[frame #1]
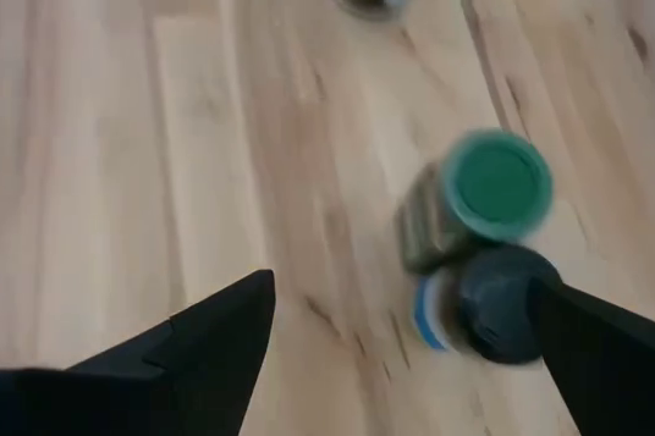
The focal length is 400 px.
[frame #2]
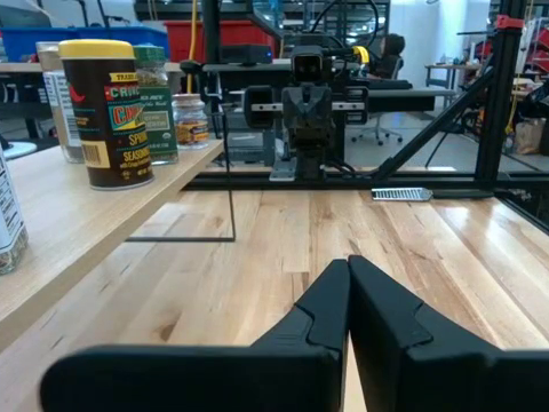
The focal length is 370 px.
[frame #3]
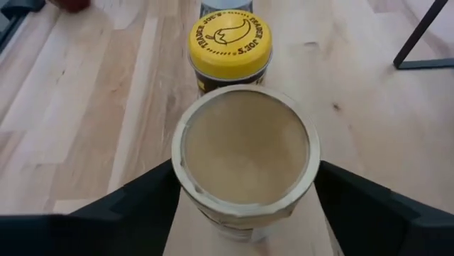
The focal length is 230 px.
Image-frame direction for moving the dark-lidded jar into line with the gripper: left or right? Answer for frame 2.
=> Right.
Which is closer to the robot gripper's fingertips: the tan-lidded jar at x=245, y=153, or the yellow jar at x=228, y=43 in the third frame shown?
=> The tan-lidded jar.
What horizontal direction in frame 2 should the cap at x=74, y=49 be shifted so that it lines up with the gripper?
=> Right.
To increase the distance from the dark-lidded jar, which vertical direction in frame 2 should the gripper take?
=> Down.
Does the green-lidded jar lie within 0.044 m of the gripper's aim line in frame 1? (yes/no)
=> Yes.
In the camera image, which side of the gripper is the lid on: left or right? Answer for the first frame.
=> Right.
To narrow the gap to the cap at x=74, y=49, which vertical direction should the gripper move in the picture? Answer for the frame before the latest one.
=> Up.
